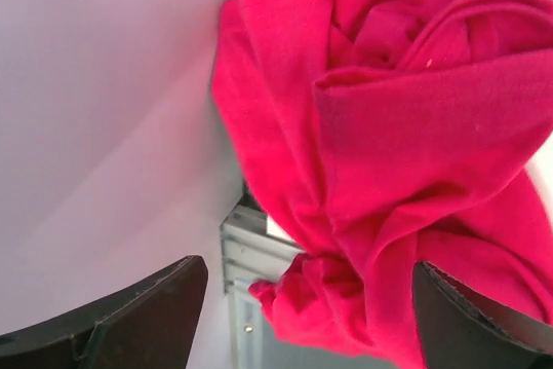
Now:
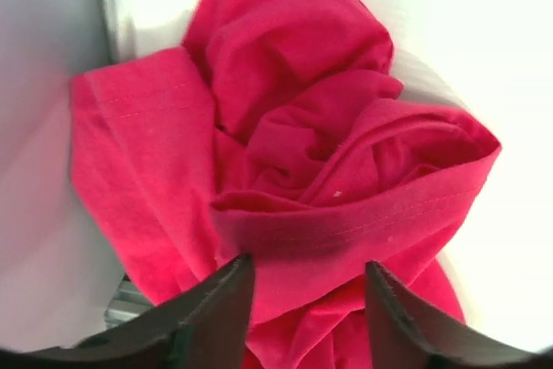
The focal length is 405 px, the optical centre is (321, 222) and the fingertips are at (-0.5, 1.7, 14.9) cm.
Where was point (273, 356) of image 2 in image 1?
[359, 249]
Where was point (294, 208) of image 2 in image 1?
[388, 76]
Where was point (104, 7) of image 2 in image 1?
out of view
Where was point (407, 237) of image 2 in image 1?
[496, 130]
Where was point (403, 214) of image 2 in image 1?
[491, 98]
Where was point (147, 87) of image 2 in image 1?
out of view
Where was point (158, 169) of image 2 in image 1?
[281, 64]
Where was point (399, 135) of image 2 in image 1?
[493, 15]
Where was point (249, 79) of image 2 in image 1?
out of view
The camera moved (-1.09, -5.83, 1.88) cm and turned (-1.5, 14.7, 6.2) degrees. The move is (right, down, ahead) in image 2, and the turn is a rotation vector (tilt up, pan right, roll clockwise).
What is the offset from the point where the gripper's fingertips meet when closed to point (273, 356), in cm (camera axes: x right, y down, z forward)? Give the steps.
In image 1: (359, 249)
Lens distortion: small
Corrected for the turn = (359, 249) rotated by (1.5, -14.7, -6.2) degrees = (257, 240)
Disparity in y = 240 − 356 = -116 px
Pixels from centre = 240 − 222 = 18 px
Depth = (focal length × move down − pixels from centre × move ahead) ÷ disparity = (405 × (-5.83) − 18 × 1.88) ÷ (-116) = (-2361.15 − 33.84) ÷ (-116) = -2394.99 ÷ (-116) = 20.6 cm
Right of the camera = (x − centre x) × depth ÷ focal length = (273 − 321) × 20.6 ÷ 405 = -2.4 cm
Down from the camera = (y − centre y) × depth ÷ focal length = (356 − 222) × 20.6 ÷ 405 = 6.8 cm
Offset = (right, down, depth) − fingertips = (-2.4, 6.8, 20.6) − (-0.5, 1.7, 14.9) = (-1.9, 5.1, 5.7) cm
If I closed now, would that point be between the fingertips? no
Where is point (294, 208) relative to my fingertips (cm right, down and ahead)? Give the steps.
In image 1: (388, 76)
Lens distortion: small
Corrected for the turn = (388, 76) rotated by (1.5, -14.7, -6.2) degrees = (267, 64)
Disparity in y = 64 − 208 = -144 px
Pixels from centre = 64 − 222 = -158 px
Depth = (focal length × move down − pixels from centre × move ahead) ÷ disparity = (405 × (-5.83) − (-158) × 1.88) ÷ (-144) = (-2361.15 − (-297.04)) ÷ (-144) = -2064.11 ÷ (-144) = 14.3 cm
Right of the camera = (x − centre x) × depth ÷ focal length = (294 − 321) × 14.3 ÷ 405 = -1.0 cm
Down from the camera = (y − centre y) × depth ÷ focal length = (208 − 222) × 14.3 ÷ 405 = -0.5 cm
Offset = (right, down, depth) − fingertips = (-1.0, -0.5, 14.3) − (-0.5, 1.7, 14.9) = (-0.5, -2.2, -0.6) cm
If I closed now, would that point be between the fingertips? no
